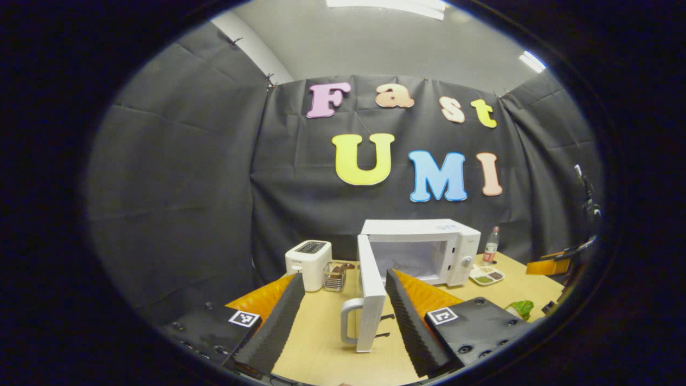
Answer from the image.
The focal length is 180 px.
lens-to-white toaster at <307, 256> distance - 583 millimeters.
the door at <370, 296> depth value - 175 millimeters.
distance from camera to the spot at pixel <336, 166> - 968 millimeters.
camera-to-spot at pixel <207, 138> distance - 615 millimeters.
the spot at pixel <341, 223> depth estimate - 945 millimeters.
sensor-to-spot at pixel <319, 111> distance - 1037 millimeters.
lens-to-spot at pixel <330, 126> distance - 1007 millimeters.
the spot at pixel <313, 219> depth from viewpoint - 954 millimeters.
